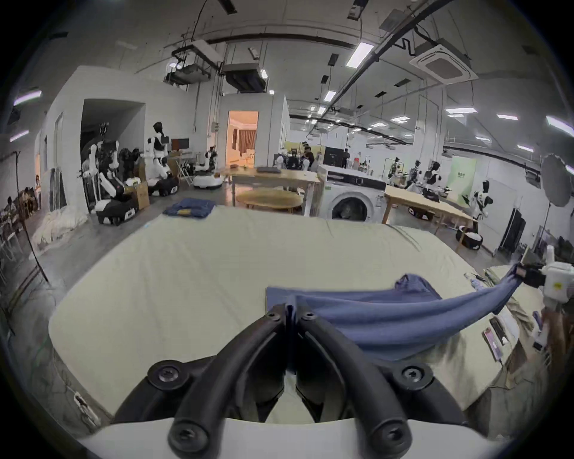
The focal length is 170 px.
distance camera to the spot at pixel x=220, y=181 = 3.60 m.
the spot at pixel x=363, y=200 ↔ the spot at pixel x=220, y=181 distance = 3.22 m.
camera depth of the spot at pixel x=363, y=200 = 1.43 m.
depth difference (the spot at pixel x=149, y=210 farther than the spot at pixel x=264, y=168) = 0.55 m.
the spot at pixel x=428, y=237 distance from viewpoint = 1.00 m.
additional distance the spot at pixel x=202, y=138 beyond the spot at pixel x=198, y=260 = 4.21 m.
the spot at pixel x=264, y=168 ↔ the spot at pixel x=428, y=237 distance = 1.60 m.
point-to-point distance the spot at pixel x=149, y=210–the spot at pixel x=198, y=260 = 2.58 m.
